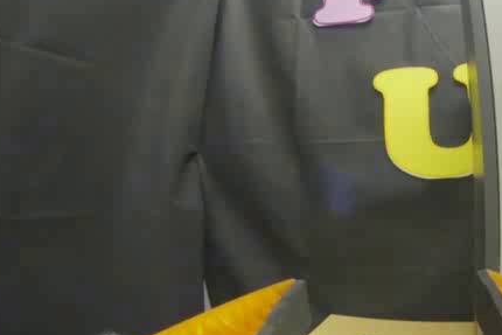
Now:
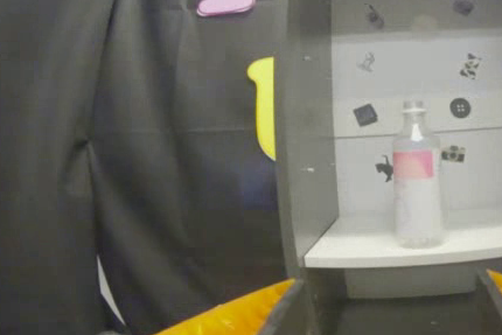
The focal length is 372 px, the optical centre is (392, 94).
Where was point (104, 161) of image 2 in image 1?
[215, 173]
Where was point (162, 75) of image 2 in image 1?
[281, 85]
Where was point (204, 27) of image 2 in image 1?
[323, 37]
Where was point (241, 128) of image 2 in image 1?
[368, 140]
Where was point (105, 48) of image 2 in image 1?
[212, 57]
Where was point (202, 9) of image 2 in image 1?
[318, 19]
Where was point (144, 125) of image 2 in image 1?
[261, 135]
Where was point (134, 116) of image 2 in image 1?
[250, 126]
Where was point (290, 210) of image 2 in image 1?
[498, 220]
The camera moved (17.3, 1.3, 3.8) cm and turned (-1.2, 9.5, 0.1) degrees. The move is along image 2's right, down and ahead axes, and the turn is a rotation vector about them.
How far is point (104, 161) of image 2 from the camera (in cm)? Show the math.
In image 1: (215, 173)
Lens distortion: too large to triangulate
Depth by eye: about 82.9 cm
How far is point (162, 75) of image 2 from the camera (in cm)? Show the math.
In image 1: (281, 85)
Lens distortion: too large to triangulate
Depth by eye: about 91.4 cm
